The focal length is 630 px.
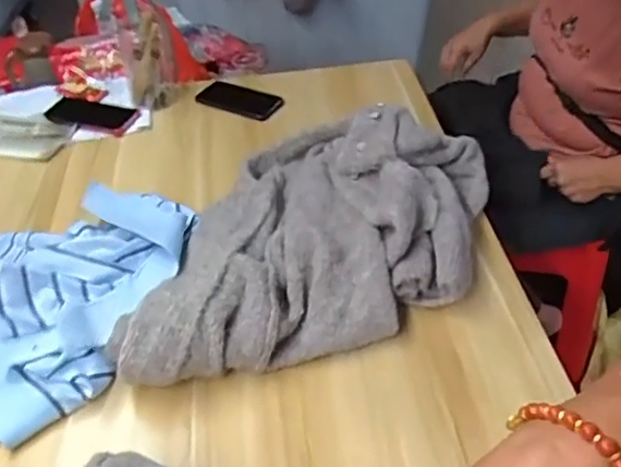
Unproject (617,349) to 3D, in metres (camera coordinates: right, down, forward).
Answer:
(0.715, 0.271, 1.460)

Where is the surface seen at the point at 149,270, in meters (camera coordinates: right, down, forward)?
(-0.198, 0.045, 0.772)

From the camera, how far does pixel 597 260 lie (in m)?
1.18

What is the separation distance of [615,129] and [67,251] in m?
0.83

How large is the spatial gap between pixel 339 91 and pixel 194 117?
280 mm

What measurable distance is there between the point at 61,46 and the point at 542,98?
3.014 feet

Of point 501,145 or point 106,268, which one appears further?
point 501,145

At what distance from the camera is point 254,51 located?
4.968ft

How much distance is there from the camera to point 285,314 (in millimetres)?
723

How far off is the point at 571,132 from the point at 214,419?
753mm

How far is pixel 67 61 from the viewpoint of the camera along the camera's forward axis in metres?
1.25

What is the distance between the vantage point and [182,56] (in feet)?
4.26

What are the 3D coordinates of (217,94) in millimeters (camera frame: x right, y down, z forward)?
(-171, -255, 1148)

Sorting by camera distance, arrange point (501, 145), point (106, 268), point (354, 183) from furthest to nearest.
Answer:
point (501, 145) → point (354, 183) → point (106, 268)

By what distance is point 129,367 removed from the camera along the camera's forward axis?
650 millimetres

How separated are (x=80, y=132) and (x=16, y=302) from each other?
462 millimetres

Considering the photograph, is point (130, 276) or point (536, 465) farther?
point (130, 276)

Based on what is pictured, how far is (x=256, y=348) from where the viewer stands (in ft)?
2.22

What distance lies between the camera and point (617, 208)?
1.05 meters

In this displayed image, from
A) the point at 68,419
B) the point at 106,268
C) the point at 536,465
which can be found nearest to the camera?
the point at 536,465

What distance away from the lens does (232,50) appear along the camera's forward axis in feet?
4.89

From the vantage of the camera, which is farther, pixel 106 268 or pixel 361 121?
pixel 361 121

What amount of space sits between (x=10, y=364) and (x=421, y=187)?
0.54 m
